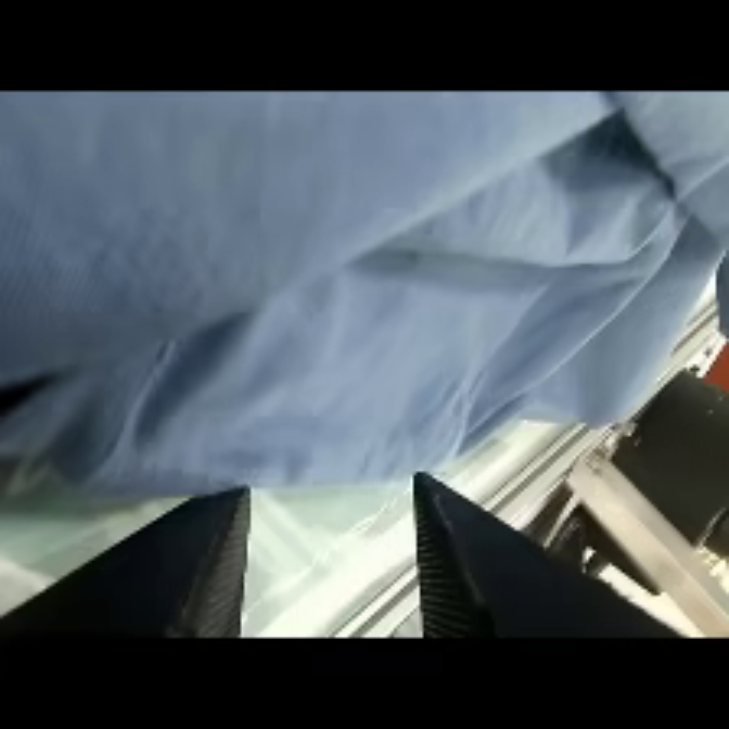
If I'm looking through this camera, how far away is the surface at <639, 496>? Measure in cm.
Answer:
46.2cm
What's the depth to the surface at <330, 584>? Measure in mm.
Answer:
244mm
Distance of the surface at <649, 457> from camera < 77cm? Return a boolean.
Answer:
true
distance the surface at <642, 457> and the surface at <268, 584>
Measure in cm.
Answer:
33.6cm
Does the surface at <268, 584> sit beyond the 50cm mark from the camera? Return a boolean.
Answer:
false
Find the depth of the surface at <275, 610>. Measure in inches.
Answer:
8.8in
